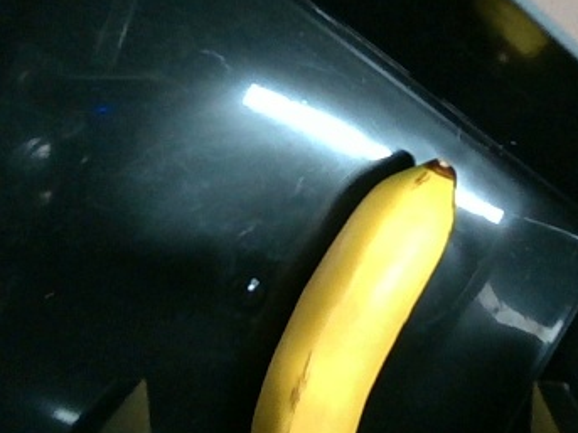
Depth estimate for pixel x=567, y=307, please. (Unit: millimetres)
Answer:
I'd estimate 303 mm.
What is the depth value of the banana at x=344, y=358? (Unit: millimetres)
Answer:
237 mm or so.
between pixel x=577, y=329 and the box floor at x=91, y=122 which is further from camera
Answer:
Pixel x=577, y=329 is the farther one.
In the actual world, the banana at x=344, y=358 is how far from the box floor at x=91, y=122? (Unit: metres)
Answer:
That's roughly 0.122 m.
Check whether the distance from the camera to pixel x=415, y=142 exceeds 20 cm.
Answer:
Yes
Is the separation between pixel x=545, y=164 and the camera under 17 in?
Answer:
Yes
